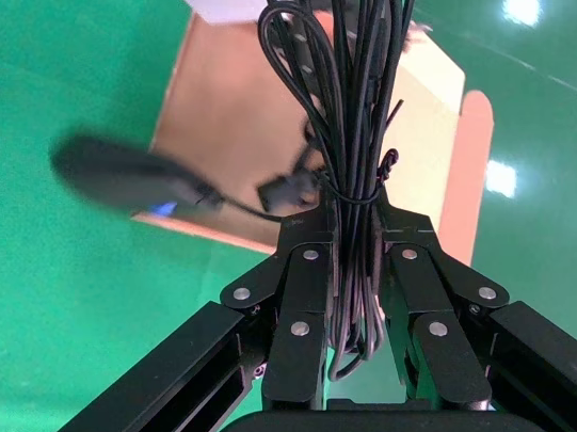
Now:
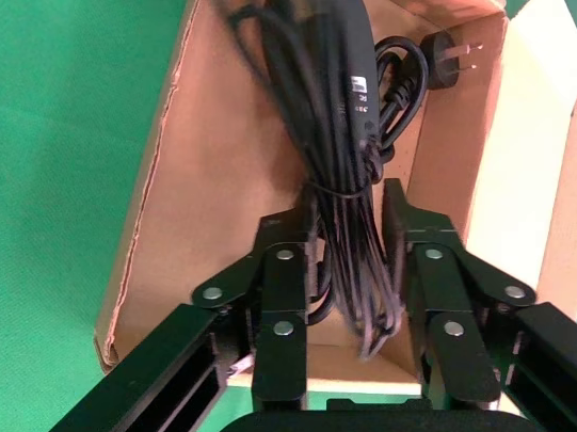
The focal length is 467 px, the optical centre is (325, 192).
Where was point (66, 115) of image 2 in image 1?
[108, 92]
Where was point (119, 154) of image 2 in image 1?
[134, 113]
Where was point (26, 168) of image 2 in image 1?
[86, 117]
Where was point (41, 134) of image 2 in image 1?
[94, 101]
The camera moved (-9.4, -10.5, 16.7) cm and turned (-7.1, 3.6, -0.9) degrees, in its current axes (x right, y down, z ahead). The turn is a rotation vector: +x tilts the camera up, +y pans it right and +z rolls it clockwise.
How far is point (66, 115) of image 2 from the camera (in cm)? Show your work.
In image 1: (108, 92)
Lens distortion: small
Without the rotation = (108, 92) rotated by (7.1, -3.6, 0.9) degrees = (65, 21)
Parallax in y = 21 - 115 = -94 px
Pixels from centre = 21 - 192 = -171 px
Depth = (focal length · move down - pixels from centre · move ahead) / parallax = (467 · (-10.5) - (-171) · 16.7) / (-94) = (-4903.5 - (-2855.7)) / (-94) = -2047.8 / (-94) = 21.8 cm
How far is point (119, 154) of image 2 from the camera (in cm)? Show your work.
In image 1: (134, 113)
Lens distortion: small
Without the rotation = (134, 113) rotated by (7.1, -3.6, 0.9) degrees = (94, 45)
Parallax in y = 45 - 154 = -109 px
Pixels from centre = 45 - 192 = -147 px
Depth = (focal length · move down - pixels from centre · move ahead) / parallax = (467 · (-10.5) - (-147) · 16.7) / (-109) = (-4903.5 - (-2454.9)) / (-109) = -2448.6 / (-109) = 22.5 cm
